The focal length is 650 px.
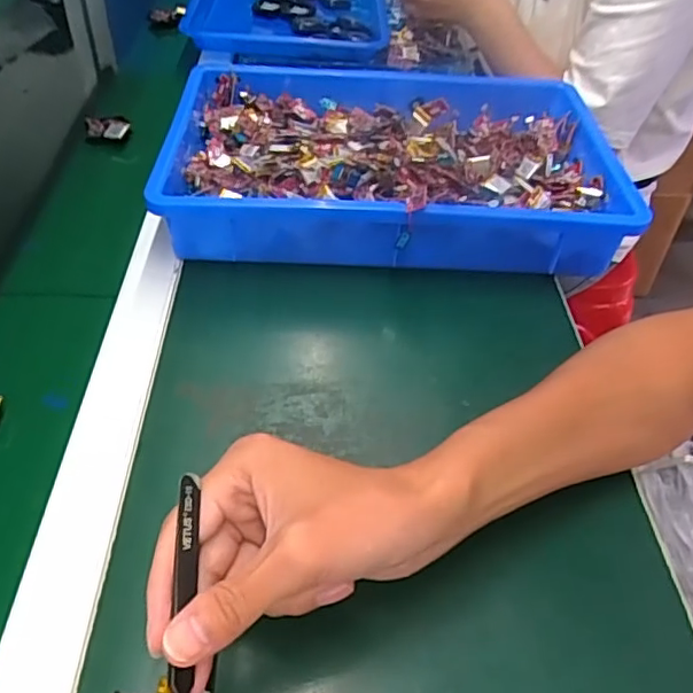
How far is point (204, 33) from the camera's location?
2.402 feet

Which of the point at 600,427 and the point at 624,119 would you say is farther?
the point at 624,119

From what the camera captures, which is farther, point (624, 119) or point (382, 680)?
point (624, 119)

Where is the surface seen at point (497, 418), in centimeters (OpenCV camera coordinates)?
(7.7, 3.7, 33.4)

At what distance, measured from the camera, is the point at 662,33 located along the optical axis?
2.225 ft

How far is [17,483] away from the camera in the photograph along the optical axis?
390 millimetres

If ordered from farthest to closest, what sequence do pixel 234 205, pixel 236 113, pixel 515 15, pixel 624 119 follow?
pixel 515 15, pixel 624 119, pixel 236 113, pixel 234 205

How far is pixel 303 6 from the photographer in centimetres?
86.2

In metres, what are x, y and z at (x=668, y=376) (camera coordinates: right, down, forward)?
(0.183, 0.017, 0.376)

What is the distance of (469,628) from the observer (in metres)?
0.320

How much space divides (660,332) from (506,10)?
0.597 metres

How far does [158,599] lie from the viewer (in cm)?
26.4

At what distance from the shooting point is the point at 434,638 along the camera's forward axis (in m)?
0.316

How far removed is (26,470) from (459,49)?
70.5cm

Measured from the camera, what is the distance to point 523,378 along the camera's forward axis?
44.3cm

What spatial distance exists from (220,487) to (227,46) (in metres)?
0.629

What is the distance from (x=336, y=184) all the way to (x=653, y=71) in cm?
42.3

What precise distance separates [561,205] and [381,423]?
24.5 centimetres

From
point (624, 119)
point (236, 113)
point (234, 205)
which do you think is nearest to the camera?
point (234, 205)

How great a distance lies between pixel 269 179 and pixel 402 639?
352 mm

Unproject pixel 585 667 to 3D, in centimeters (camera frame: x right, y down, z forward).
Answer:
(11.4, 15.4, 31.3)

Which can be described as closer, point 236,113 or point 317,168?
point 317,168

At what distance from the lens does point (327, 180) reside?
508 millimetres
